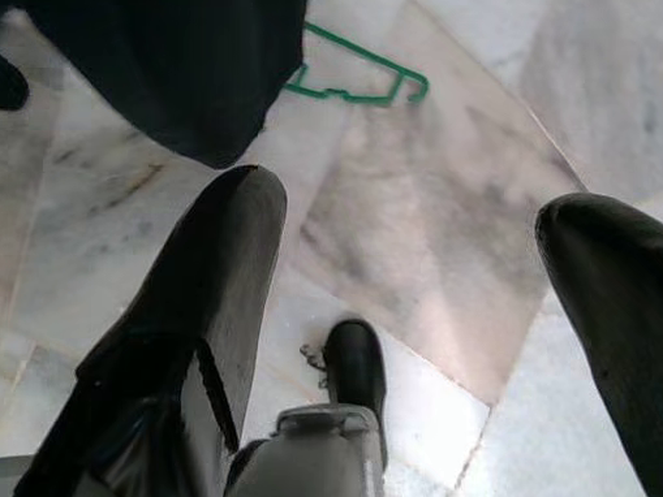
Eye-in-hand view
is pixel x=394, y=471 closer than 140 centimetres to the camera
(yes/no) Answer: yes
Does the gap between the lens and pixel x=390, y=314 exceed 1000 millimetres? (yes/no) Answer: no
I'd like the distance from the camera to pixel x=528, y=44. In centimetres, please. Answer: 65.3 centimetres
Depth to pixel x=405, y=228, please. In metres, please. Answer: 0.650 metres
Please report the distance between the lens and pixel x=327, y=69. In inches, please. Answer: 25.7 inches
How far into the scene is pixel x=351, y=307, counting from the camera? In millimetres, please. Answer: 649 millimetres
